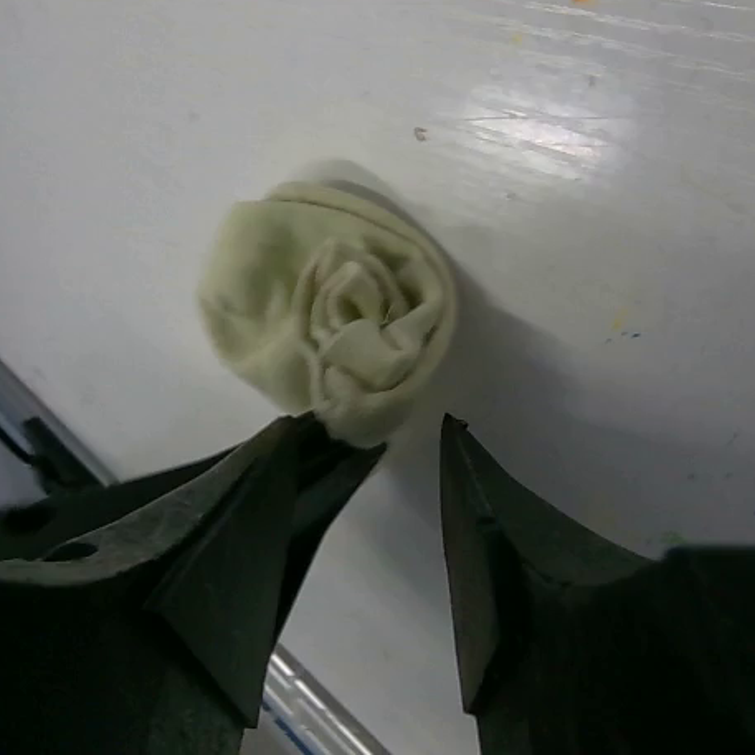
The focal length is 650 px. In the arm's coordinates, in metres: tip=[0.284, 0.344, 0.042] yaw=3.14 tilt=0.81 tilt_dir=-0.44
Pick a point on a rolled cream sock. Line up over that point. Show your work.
Rolled cream sock: pixel (336, 316)
Spot straight below the gripper: (445, 384)
Gap right in the picture ≈ -0.014 m
Gap up in the picture ≈ 0.024 m
Picture right, in the arm's axes = (cos(yaw), sin(yaw)) = (cos(3.14), sin(3.14)) = (-1.000, 0.002)
Picture up, in the arm's axes = (-sin(yaw), cos(yaw)) = (-0.002, -1.000)
Move = gap right × picture right + gap up × picture up = -0.014 × (-1.000, 0.002) + 0.024 × (-0.002, -1.000) = (0.014, -0.024) m
New position = tip + move = (0.284, 0.344) + (0.014, -0.024) = (0.298, 0.320) m
Length of the move = √(0.014² + (-0.024)²) = 0.028 m
Lined up before the move (within 0.02 m)? 0.028 ≥ 0.02, so no
